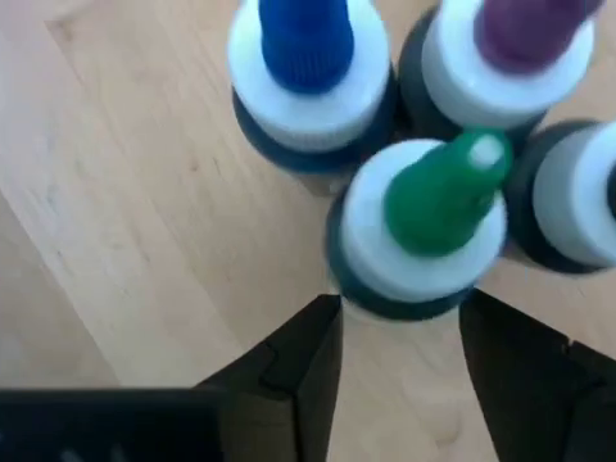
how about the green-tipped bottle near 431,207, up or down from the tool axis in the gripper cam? up
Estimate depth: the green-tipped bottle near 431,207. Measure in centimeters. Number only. 6.2
